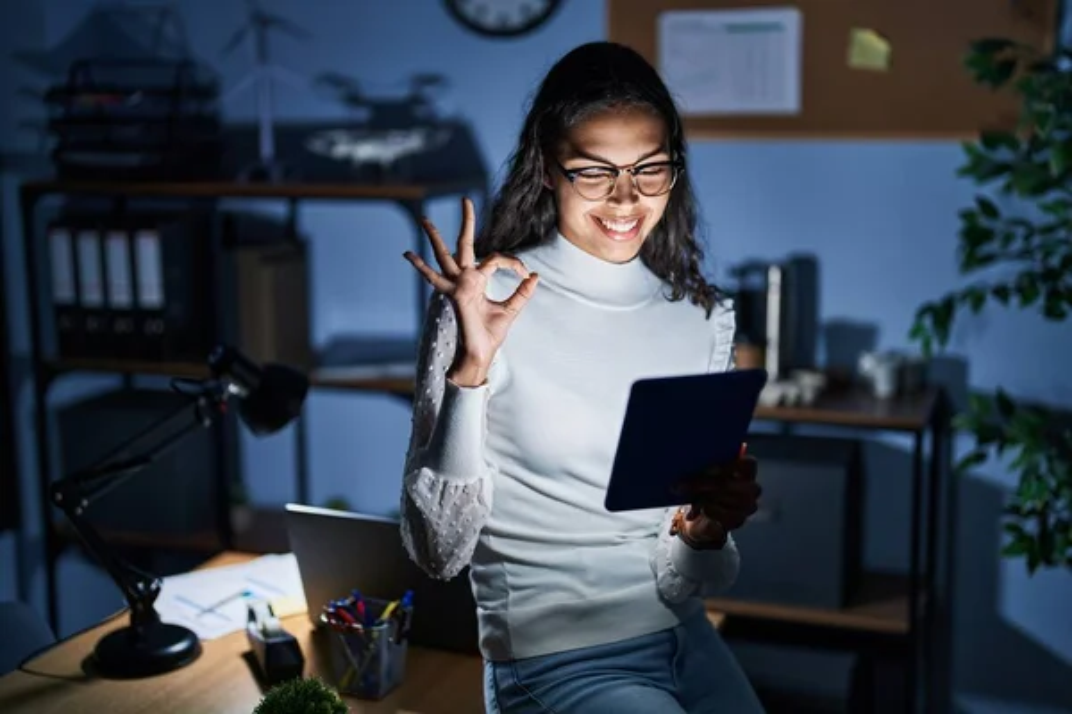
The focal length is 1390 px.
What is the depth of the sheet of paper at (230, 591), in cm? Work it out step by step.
Endpoints: (159, 614), (302, 583)
True size ≈ 21.8 cm
Apparent size = √((302 - 159)² + (614 - 583)²) = 146 px
Distance = focal length · true size / apparent size = 1390 · 21.8 / 146 = 207.5 cm
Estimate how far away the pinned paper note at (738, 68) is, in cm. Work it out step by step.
Endpoints: (658, 61), (801, 61)
True size ≈ 30.8 cm
Apparent size = 801 - 658 = 143 px
Distance = focal length · true size / apparent size = 1390 · 30.8 / 143 = 299.4 cm
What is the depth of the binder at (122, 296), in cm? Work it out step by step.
Endpoints: (116, 229), (123, 348)
True size ≈ 26.9 cm
Apparent size = √((123 - 116)² + (348 - 229)²) = 119 px
Distance = focal length · true size / apparent size = 1390 · 26.9 / 119 = 314.2 cm
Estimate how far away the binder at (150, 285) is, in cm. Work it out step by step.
Endpoints: (146, 229), (153, 357)
True size ≈ 28.9 cm
Apparent size = √((153 - 146)² + (357 - 229)²) = 128 px
Distance = focal length · true size / apparent size = 1390 · 28.9 / 128 = 313.8 cm
